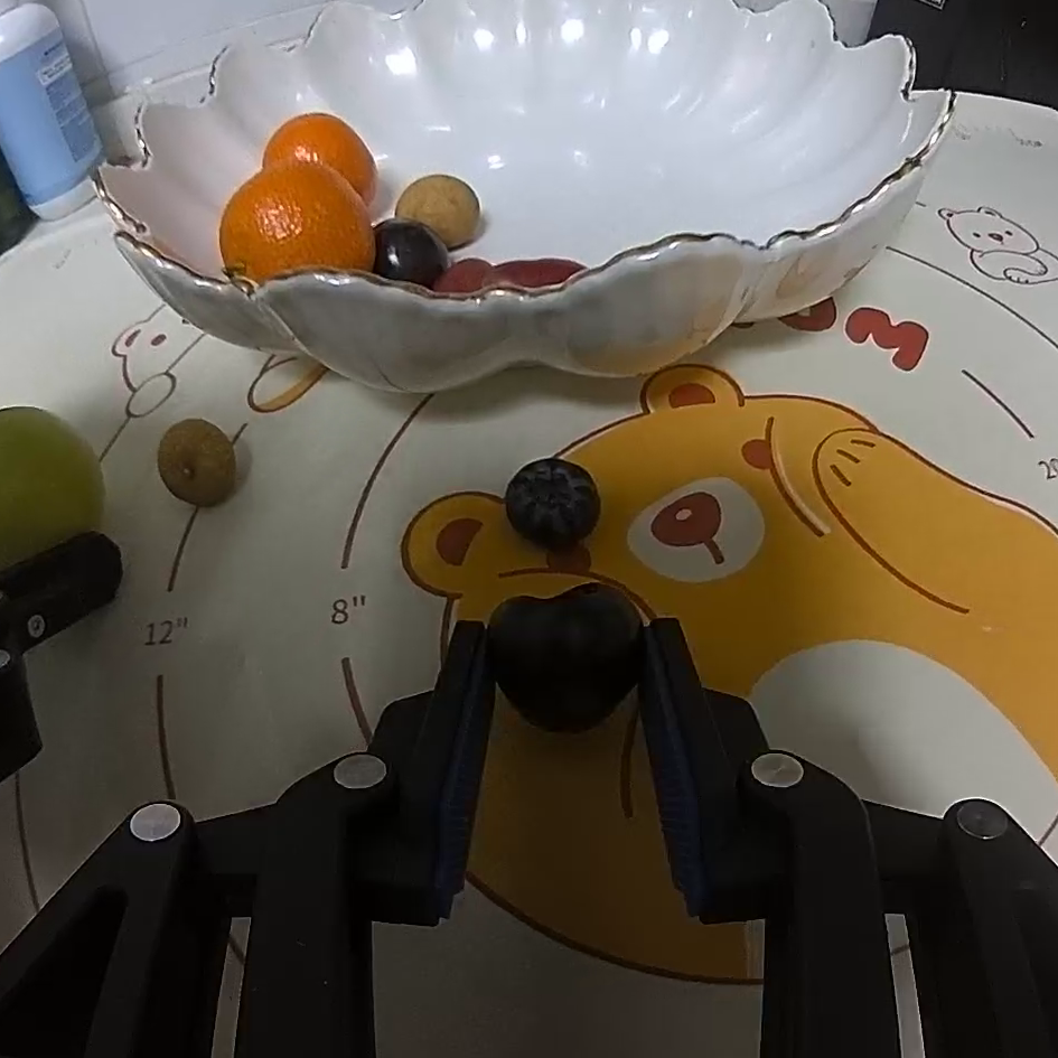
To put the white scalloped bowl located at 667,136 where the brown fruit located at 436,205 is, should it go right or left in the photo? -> Left
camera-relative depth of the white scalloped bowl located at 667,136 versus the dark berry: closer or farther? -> Farther
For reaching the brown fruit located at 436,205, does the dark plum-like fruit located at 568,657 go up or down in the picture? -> Up
